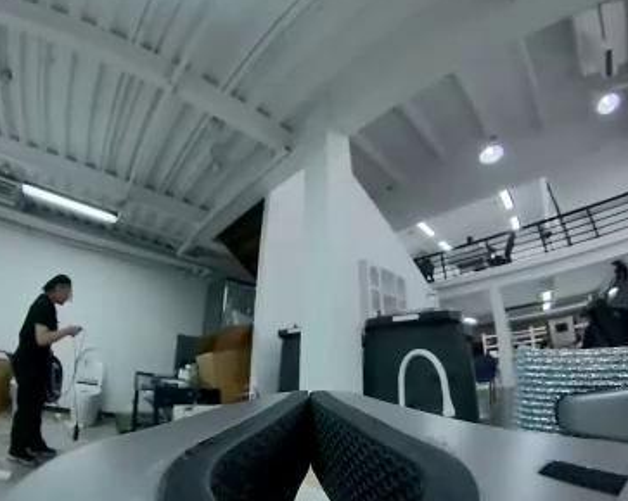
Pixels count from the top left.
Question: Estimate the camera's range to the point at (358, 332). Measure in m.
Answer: Somewhere near 1.317 meters.

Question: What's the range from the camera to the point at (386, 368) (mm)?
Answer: It's roughly 1223 millimeters from the lens.

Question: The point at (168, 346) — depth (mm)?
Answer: It's roughly 3675 millimeters from the lens.

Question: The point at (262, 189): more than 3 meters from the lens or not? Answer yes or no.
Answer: No.

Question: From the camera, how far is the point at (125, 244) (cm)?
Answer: Looks like 333.0 centimeters.

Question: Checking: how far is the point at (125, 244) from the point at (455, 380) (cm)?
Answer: They're about 416.9 centimeters apart.

